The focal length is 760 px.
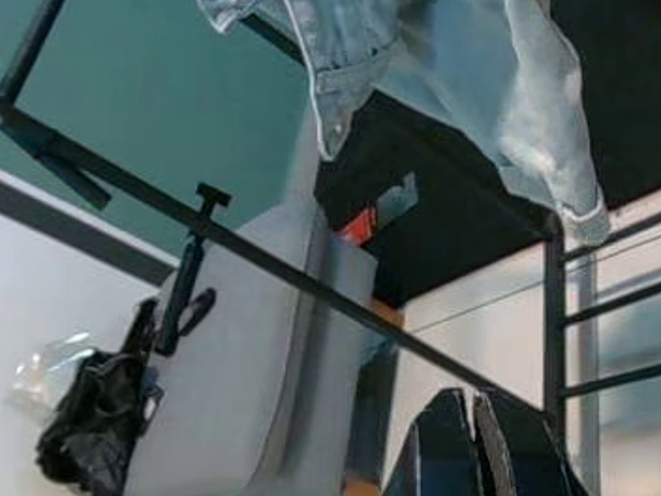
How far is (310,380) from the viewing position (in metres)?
1.196

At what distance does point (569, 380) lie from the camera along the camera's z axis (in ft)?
3.539

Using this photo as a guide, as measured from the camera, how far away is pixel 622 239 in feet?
3.688

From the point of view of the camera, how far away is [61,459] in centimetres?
135.1

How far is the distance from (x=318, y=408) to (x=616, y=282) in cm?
49.5

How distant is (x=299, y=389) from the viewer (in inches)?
46.30

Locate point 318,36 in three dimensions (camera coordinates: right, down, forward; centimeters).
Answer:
(-0.6, -11.0, 41.5)

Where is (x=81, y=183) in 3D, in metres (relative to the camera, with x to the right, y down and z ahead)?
(-0.212, -0.054, 0.686)

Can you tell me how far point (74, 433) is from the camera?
1347mm

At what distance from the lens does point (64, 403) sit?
1363 millimetres

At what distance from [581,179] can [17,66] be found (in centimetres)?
49.5

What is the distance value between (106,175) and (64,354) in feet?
2.594

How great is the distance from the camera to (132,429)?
4.336 feet

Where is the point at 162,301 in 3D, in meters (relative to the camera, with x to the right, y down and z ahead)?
(-0.330, 0.108, 1.545)

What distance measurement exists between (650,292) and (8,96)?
73.4 cm

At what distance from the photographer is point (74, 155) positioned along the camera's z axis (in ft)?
2.219
